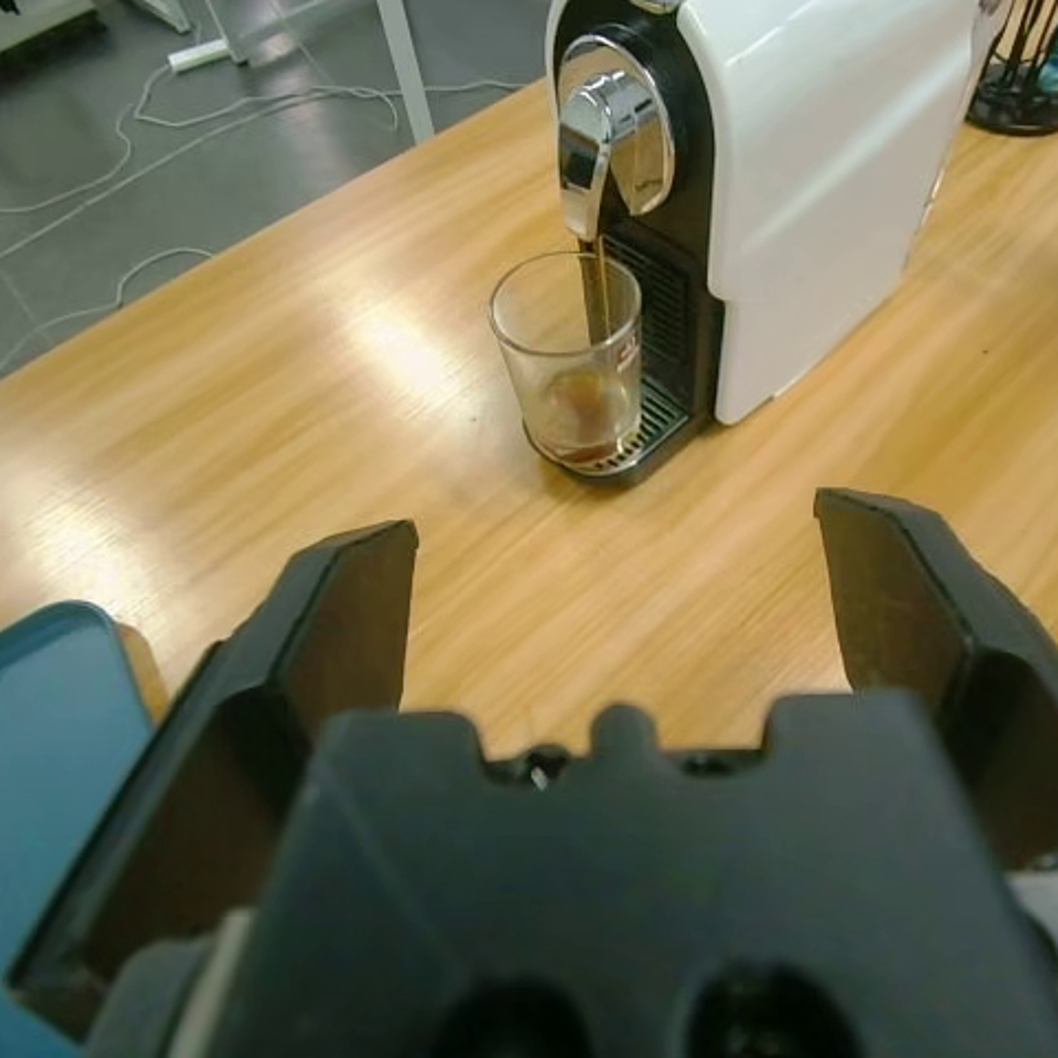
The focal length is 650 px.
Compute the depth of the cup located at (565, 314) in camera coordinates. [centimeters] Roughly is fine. 35 centimetres
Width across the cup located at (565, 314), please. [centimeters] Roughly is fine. 6 centimetres
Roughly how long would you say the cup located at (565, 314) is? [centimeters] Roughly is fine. 11 centimetres
